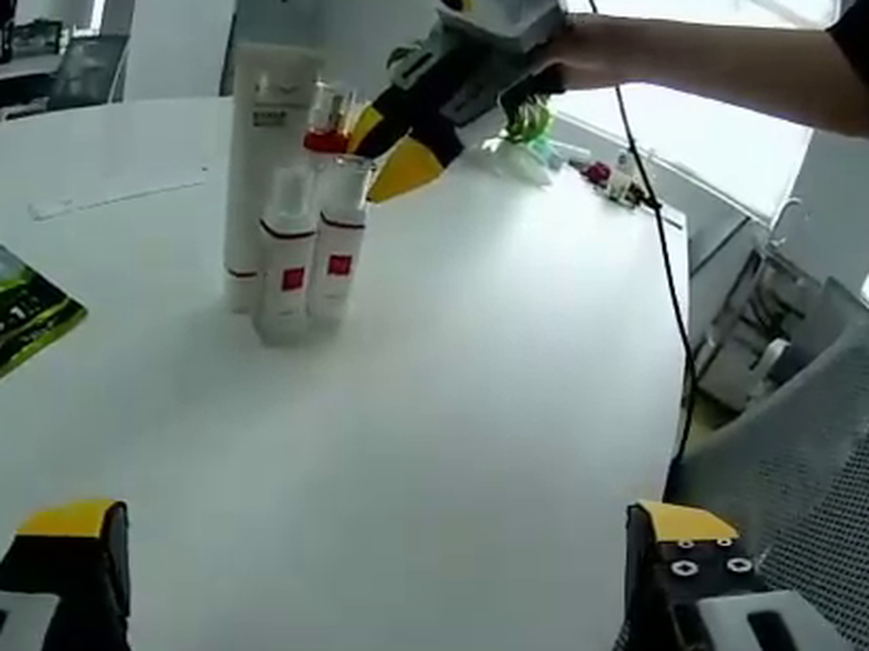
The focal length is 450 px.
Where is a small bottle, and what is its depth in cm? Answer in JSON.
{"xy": [290, 215], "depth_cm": 24.8}
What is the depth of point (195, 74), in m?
2.46
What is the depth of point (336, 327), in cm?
32.6
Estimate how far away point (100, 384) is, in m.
0.22
